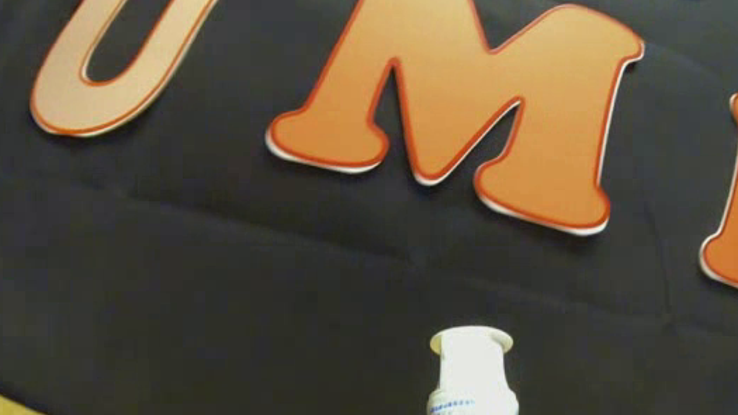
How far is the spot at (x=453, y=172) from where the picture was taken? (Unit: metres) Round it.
0.46 metres.
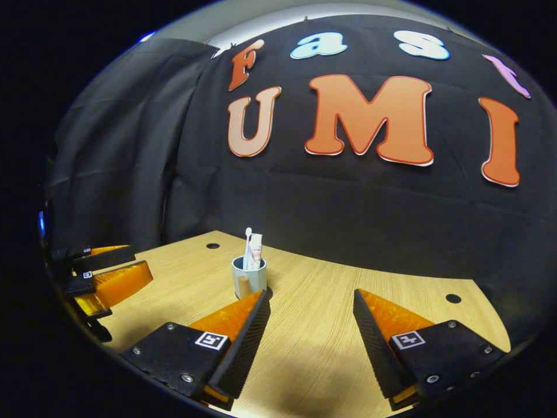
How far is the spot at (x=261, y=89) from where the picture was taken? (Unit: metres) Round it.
0.55 metres.
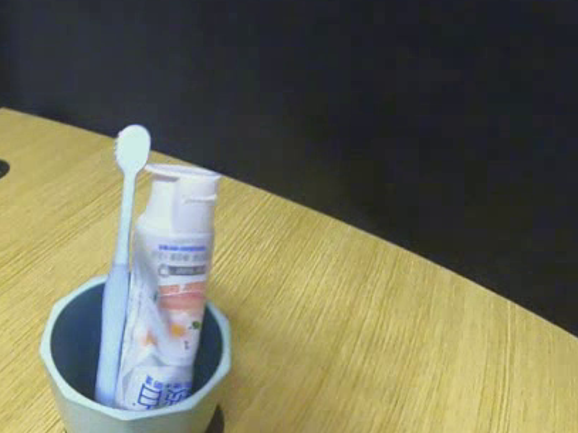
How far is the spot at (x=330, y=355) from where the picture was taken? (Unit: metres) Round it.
0.33 metres.
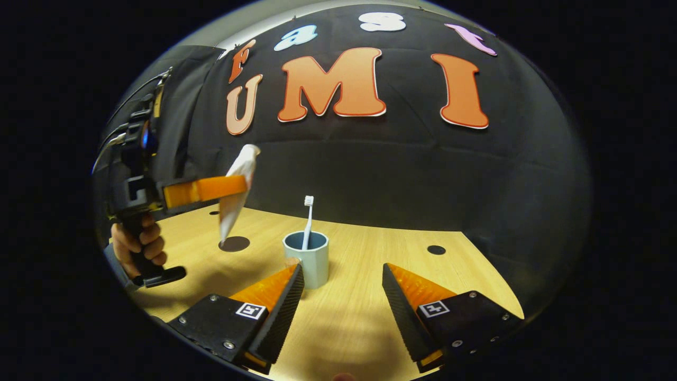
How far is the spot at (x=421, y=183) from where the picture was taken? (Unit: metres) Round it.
0.44 metres.
